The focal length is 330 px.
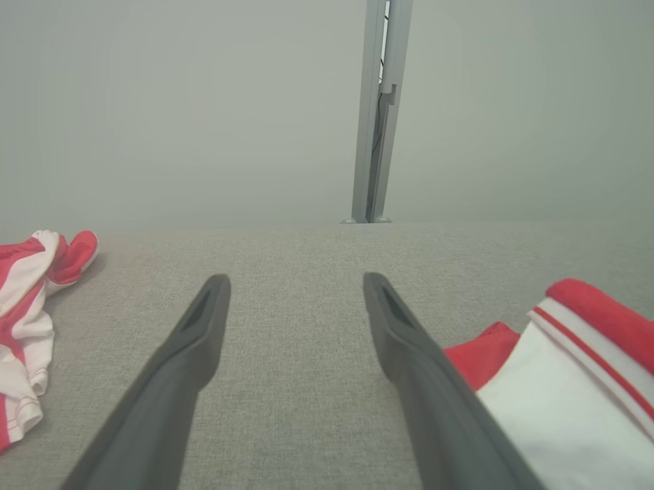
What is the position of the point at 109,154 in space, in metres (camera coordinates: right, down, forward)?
(-0.431, -0.179, 0.632)

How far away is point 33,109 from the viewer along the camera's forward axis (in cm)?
57.9

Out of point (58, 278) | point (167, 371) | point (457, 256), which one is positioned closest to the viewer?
point (167, 371)

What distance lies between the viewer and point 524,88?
64.2 cm

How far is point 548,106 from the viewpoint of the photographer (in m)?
0.66

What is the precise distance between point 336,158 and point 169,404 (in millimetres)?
649

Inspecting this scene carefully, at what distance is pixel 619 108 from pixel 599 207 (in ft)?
0.69

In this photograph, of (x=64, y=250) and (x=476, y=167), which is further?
(x=476, y=167)

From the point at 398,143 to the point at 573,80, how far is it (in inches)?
12.94

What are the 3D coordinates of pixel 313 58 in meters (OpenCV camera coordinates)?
(-0.025, -0.321, 0.585)

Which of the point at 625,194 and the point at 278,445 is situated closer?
the point at 278,445

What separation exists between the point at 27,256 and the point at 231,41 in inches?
18.16

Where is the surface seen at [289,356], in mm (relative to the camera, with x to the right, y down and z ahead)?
(-27, 79, 231)

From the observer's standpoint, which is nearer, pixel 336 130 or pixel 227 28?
pixel 227 28

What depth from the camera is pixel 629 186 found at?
0.74 meters

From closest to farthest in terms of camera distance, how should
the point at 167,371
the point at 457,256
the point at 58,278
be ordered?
the point at 167,371 < the point at 58,278 < the point at 457,256

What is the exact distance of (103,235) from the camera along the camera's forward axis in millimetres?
404

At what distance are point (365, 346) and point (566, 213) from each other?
2.448 feet

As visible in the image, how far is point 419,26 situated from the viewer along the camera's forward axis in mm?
583

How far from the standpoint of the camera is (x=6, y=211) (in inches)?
26.39

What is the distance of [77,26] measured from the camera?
52.5 centimetres

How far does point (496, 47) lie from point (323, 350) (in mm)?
632

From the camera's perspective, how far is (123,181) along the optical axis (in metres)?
0.66
